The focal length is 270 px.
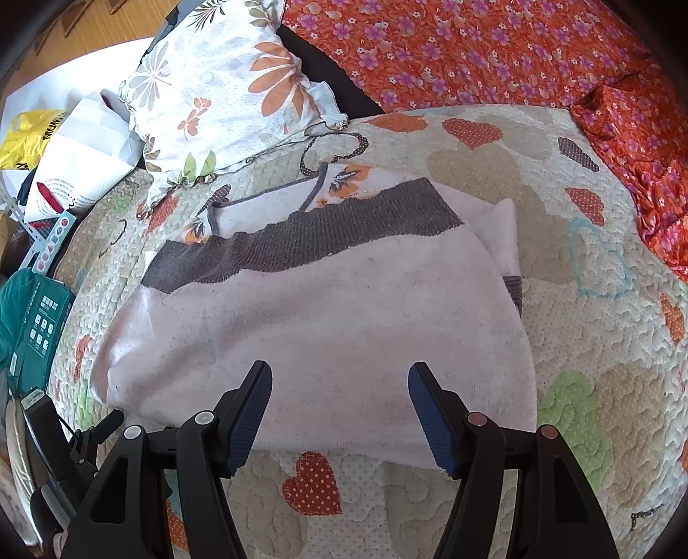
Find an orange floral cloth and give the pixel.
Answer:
(494, 56)

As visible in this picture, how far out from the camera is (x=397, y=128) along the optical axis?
1.057ft

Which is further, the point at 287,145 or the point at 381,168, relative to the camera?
the point at 287,145

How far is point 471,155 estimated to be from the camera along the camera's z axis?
0.256 meters

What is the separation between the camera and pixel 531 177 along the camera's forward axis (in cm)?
22.1

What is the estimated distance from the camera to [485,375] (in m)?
0.127

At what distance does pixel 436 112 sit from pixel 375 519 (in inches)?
20.19

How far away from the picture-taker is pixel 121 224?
46.7 cm

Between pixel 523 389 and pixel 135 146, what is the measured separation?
36.33 inches

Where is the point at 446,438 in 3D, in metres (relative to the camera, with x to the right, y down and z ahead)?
(0.032, 0.043, 0.068)

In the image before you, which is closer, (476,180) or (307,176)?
(476,180)

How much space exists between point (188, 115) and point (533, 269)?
554 mm

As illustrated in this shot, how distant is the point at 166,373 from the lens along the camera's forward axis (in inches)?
7.42

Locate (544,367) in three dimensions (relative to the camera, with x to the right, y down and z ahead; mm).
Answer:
(144, 50, 140)

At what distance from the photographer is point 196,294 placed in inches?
8.79

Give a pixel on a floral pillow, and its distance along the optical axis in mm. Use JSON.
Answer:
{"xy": [227, 99], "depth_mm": 312}

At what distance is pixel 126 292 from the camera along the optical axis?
0.334m

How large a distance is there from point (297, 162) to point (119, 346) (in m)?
0.344

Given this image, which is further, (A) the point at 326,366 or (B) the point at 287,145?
(B) the point at 287,145
